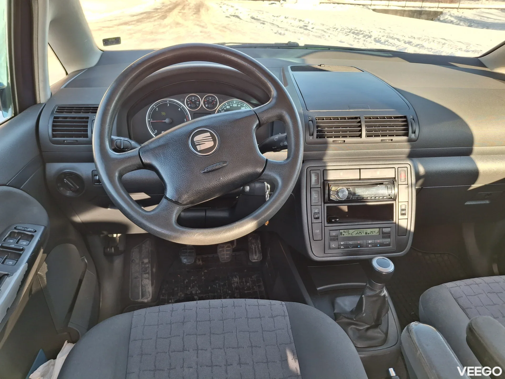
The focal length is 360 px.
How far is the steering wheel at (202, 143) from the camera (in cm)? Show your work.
Edges: (93, 144), (302, 144)
True span: about 40.1 cm
Span in pixels = 302 - 93 = 209 px
Depth = focal length * true span / span in pixels = 360 * 40.1 / 209 = 69.1 cm
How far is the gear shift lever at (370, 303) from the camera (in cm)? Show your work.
Edges: (375, 256), (365, 347)
True span: about 21.2 cm
Span in pixels = sqrt((375 - 365)^2 + (347 - 256)^2) = 92 px
Depth = focal length * true span / span in pixels = 360 * 21.2 / 92 = 83.0 cm
